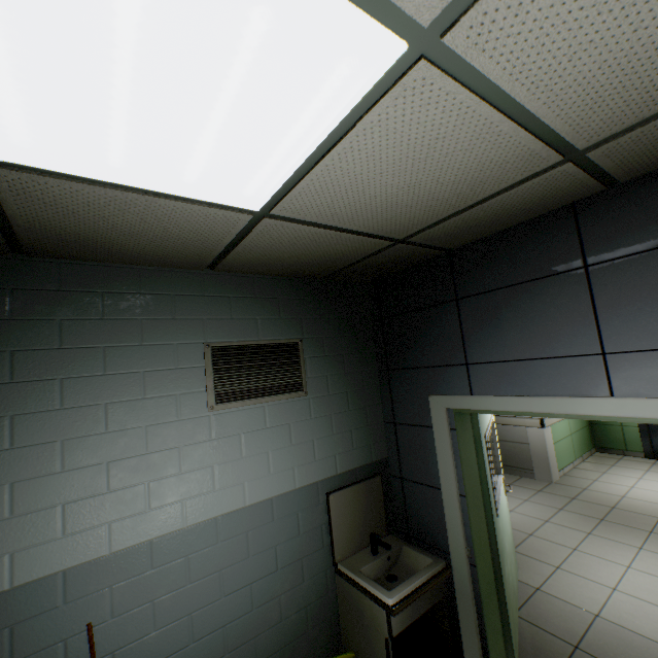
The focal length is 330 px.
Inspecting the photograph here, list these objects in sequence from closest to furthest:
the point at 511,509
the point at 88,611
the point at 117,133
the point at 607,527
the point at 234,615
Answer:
the point at 117,133, the point at 88,611, the point at 234,615, the point at 607,527, the point at 511,509

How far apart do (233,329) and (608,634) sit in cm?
405

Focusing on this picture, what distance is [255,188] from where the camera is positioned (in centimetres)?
140

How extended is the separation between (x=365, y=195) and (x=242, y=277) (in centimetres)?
132

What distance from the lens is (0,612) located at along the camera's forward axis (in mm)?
1579

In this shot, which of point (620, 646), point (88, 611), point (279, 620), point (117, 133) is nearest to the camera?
point (117, 133)

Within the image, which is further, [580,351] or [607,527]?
[607,527]

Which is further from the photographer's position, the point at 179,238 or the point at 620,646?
the point at 620,646

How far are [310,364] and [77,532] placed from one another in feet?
5.75

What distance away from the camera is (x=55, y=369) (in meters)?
1.83

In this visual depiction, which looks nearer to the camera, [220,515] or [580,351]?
[580,351]

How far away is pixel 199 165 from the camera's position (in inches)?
47.4

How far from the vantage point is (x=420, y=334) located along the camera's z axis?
2770 mm

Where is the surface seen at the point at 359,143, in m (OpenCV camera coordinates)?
(0.11, -0.66, 1.18)

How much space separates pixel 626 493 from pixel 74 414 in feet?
24.1

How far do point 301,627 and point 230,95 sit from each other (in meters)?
3.18

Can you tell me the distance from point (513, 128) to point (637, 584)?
4.65 meters

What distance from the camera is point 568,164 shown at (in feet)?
4.80

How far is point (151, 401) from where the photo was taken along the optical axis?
2.07 metres

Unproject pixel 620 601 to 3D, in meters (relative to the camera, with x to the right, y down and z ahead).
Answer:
(2.78, 2.60, 3.14)

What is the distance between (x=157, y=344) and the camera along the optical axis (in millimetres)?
2135

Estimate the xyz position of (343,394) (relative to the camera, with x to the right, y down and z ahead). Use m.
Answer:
(0.13, 0.58, 2.92)

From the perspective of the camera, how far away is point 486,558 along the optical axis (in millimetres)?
2490
